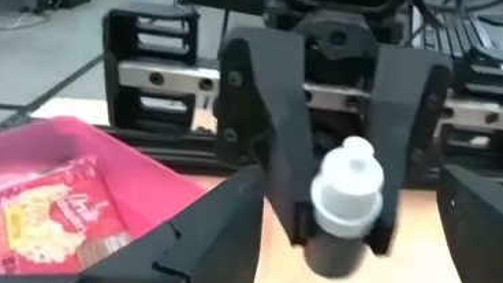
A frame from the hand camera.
Q: Looking through the camera, which side of the small bottle seen at (349, 181) does the red food packet seen at (56, 230) not sit on, left or right?
A: Right
Q: Tap the small bottle seen at (349, 181) on its right side, camera view. Does the small bottle seen at (349, 181) end up closer or farther, relative to the red food packet seen at (56, 230)?
A: Closer
Q: Sorting the small bottle seen at (349, 181) and the red food packet seen at (56, 230) by pixel row counted from the top, largest first, which ends up first in the list: the small bottle seen at (349, 181) or the red food packet seen at (56, 230)?
A: The red food packet
